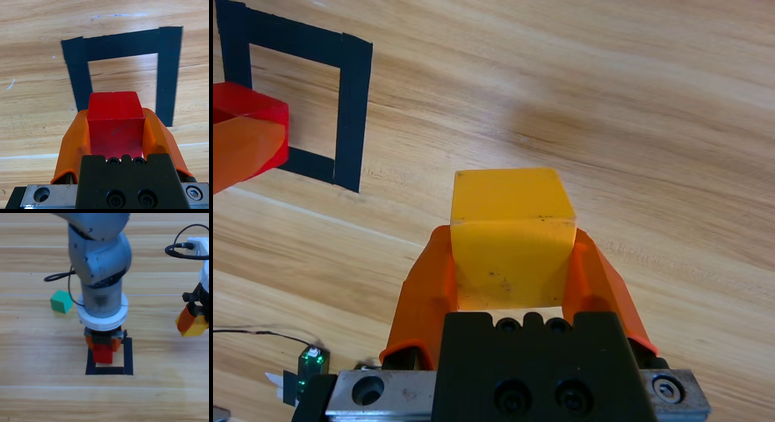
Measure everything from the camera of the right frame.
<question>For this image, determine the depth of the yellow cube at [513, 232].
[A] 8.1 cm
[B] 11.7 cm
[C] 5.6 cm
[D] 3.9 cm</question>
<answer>B</answer>
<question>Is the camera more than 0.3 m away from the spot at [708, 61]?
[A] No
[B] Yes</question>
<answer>A</answer>
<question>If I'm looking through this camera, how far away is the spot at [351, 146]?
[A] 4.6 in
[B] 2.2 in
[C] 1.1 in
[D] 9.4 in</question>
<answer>D</answer>
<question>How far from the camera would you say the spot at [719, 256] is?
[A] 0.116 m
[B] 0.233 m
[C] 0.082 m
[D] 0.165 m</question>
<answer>B</answer>
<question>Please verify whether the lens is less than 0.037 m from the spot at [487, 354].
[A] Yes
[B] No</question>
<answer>B</answer>
